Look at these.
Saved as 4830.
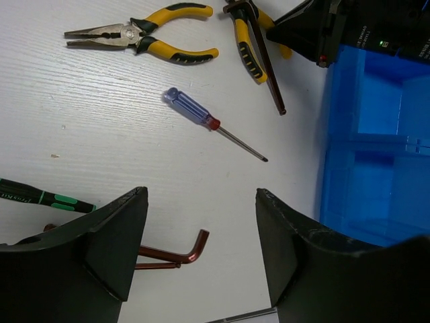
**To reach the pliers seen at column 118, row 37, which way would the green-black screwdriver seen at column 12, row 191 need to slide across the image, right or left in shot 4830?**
right

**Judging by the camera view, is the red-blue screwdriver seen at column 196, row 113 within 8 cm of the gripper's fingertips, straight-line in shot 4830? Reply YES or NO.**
NO

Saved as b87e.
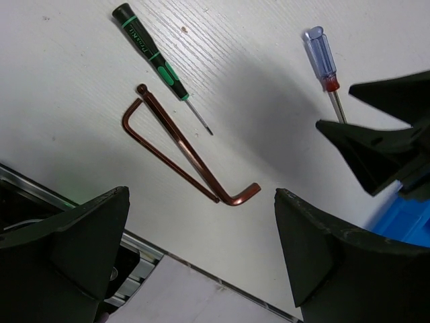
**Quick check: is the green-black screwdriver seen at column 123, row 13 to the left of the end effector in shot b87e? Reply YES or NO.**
YES

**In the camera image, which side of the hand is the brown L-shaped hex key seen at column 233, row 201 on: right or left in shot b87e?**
right

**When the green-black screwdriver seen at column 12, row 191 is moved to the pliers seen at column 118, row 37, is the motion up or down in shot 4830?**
up

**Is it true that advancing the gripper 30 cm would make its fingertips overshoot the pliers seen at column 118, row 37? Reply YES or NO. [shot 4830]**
YES

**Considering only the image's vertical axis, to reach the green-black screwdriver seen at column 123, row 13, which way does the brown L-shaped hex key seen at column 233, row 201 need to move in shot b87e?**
up

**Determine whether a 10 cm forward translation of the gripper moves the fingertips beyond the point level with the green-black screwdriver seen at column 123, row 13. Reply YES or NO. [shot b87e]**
NO

